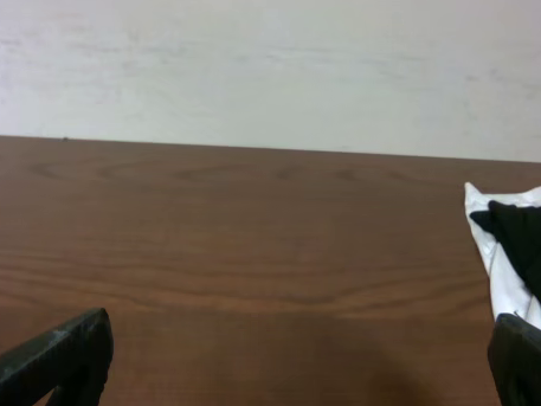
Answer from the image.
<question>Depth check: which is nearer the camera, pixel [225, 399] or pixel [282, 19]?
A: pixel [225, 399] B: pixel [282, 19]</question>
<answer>A</answer>
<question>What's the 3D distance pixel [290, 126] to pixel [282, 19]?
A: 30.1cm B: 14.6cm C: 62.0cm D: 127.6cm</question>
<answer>B</answer>
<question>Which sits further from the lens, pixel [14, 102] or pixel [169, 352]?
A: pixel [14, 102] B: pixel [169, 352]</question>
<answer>A</answer>
